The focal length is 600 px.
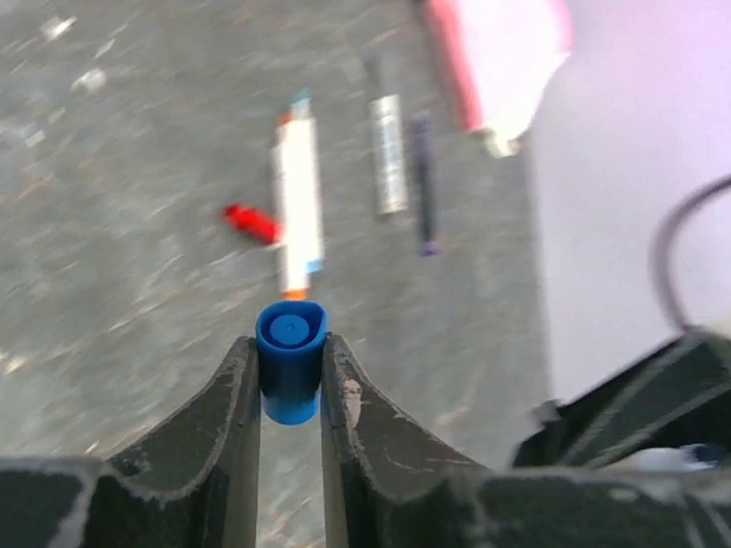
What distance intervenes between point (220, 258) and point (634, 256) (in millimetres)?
561

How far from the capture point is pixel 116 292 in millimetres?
256

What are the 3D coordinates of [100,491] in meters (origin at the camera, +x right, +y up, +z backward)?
(-0.015, -0.012, -0.033)

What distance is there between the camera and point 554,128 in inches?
30.15

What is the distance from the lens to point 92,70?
0.25 meters

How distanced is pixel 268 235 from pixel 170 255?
59 millimetres

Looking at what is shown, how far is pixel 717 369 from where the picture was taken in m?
0.25

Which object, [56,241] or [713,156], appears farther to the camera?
[713,156]

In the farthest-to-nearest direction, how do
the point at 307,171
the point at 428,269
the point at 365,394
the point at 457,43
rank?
1. the point at 457,43
2. the point at 428,269
3. the point at 307,171
4. the point at 365,394

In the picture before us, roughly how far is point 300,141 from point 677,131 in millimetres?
515

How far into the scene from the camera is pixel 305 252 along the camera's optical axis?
353 mm

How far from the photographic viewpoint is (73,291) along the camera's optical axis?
23.9cm

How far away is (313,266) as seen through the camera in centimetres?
36.1

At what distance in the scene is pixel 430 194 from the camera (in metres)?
0.52

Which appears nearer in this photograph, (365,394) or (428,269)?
(365,394)

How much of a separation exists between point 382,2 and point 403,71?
0.182 feet

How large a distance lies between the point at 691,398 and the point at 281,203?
0.22 m

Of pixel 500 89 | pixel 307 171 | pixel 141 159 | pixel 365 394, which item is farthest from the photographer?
pixel 500 89

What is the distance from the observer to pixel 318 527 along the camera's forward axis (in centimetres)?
35.9

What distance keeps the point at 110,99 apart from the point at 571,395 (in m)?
0.66

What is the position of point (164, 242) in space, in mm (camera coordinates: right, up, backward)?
(-97, 15, -281)

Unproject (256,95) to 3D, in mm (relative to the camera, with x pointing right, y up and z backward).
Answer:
(-64, 104, -345)
